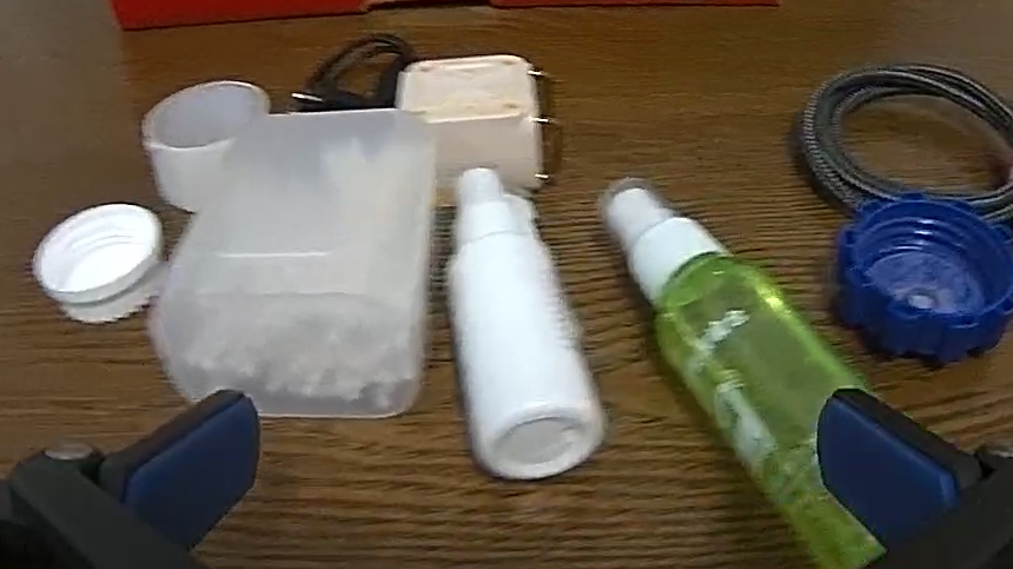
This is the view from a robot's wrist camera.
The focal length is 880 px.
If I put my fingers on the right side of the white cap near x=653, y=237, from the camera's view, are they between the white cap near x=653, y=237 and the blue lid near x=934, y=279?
yes
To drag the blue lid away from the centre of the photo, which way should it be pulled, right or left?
right
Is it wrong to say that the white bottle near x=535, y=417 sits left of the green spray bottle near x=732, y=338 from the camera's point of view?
no
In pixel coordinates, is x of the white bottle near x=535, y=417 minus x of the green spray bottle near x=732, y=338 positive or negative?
negative
